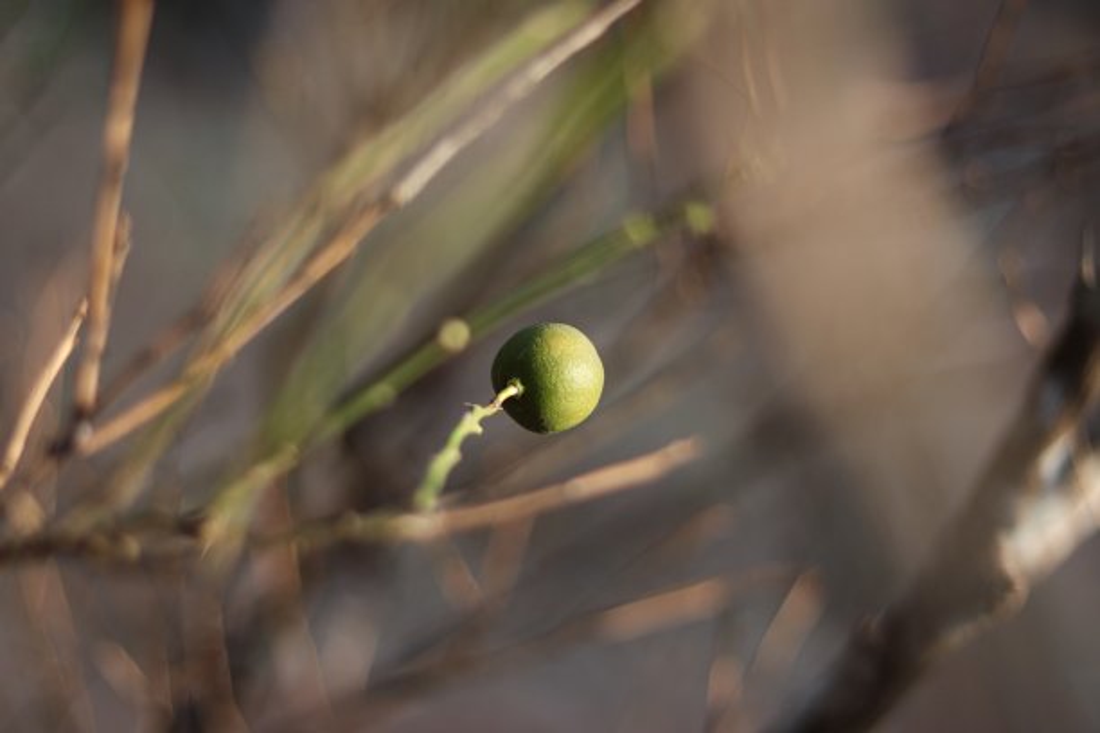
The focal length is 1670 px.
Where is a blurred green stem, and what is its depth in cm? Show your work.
Pixel: (448, 347)
Edges: (207, 512), (696, 200)
Size in pixels = √((696 - 207)² + (512 - 200)²) = 580 px
Physical size ≈ 5.4 cm
Depth = focal length · physical size / size in pixels = 1670 · 5.4 / 580 = 15.5 cm
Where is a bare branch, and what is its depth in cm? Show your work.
Pixel: (505, 505)
Edges: (290, 538), (700, 451)
Size in pixels = √((700 - 290)² + (538 - 451)²) = 419 px
Physical size ≈ 4.2 cm
Depth = focal length · physical size / size in pixels = 1670 · 4.2 / 419 = 16.7 cm
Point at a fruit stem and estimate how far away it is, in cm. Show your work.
Pixel: (455, 444)
Edges: (414, 507), (513, 379)
Size in pixels = √((513 - 414)² + (507 - 379)²) = 162 px
Physical size ≈ 1.4 cm
Depth = focal length · physical size / size in pixels = 1670 · 1.4 / 162 = 14.4 cm
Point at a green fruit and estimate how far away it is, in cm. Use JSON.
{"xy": [549, 376], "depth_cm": 13.3}
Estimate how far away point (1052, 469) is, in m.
0.170
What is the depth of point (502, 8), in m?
0.218
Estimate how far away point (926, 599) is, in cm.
17.2
